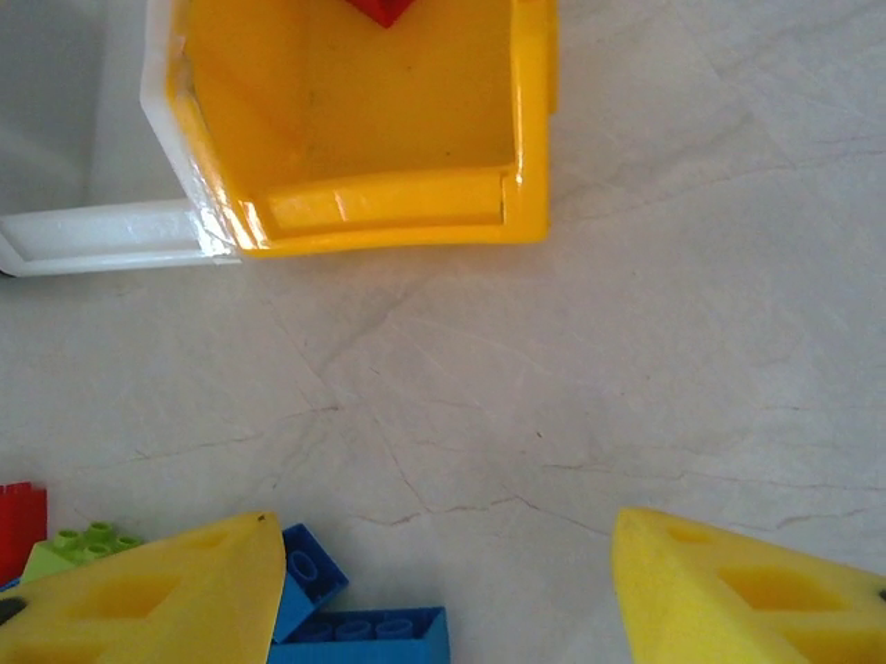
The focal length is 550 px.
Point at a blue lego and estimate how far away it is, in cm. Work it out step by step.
Pixel: (410, 635)
Edges: (291, 635), (447, 635)
Span in pixels = 447 - 291 = 156 px
Real span ≈ 5.7 cm
Depth = focal length × real span / span in pixels = 550 × 5.7 / 156 = 20.1 cm
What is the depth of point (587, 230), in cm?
21.7
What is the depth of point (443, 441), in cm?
21.8
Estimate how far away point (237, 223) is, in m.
0.207
